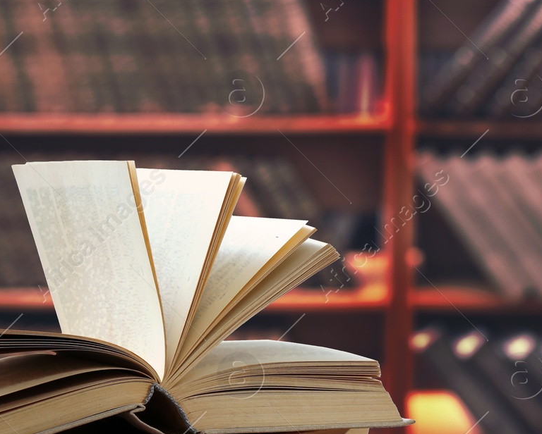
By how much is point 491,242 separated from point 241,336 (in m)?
0.65

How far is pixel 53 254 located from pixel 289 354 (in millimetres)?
170

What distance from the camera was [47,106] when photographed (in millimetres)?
2215

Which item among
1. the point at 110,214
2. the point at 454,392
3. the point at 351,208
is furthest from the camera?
the point at 351,208

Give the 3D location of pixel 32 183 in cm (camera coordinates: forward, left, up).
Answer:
(65, 16, 2)

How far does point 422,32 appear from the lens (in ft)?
7.85

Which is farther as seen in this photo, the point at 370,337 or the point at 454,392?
the point at 370,337

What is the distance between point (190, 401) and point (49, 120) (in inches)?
69.0

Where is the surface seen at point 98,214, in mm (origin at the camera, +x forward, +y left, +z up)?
(594, 108, 1)

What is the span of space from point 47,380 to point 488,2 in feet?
6.92

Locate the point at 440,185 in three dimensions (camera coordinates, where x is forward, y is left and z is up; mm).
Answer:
(2077, -390, 73)

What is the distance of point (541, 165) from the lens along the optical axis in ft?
6.80

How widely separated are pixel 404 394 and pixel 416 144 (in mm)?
626

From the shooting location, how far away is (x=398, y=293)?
2133 mm

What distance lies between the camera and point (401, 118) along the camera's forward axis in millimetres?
2118

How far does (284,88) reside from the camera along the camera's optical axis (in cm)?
215

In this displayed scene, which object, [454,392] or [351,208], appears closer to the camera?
[454,392]

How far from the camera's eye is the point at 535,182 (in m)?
2.06

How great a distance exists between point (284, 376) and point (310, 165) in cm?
187

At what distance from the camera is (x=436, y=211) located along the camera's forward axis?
2355mm

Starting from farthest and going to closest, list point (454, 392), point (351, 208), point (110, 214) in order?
1. point (351, 208)
2. point (454, 392)
3. point (110, 214)

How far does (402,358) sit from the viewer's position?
83.9 inches

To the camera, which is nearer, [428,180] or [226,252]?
[226,252]
